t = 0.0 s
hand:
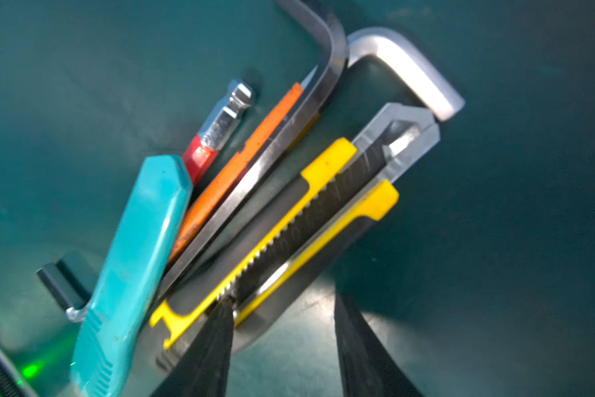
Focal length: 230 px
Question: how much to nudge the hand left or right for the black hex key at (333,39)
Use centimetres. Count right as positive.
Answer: +1.9

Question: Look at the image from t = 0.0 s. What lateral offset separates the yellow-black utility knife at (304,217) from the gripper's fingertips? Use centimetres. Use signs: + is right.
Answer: +1.0

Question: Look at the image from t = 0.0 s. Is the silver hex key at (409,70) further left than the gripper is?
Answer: No

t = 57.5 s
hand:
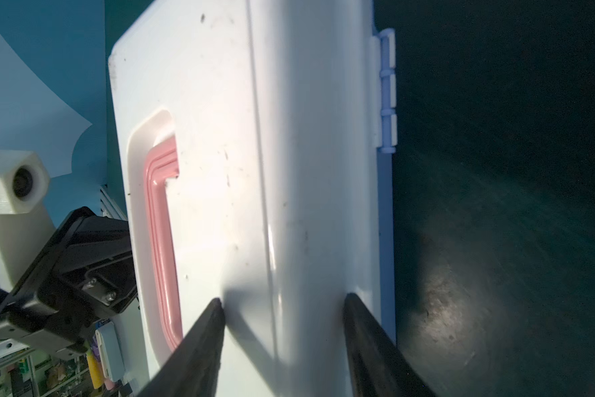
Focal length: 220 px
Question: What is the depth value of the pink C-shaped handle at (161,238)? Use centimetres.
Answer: 12.9

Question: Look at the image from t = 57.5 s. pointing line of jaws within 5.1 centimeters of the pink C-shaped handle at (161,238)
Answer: No

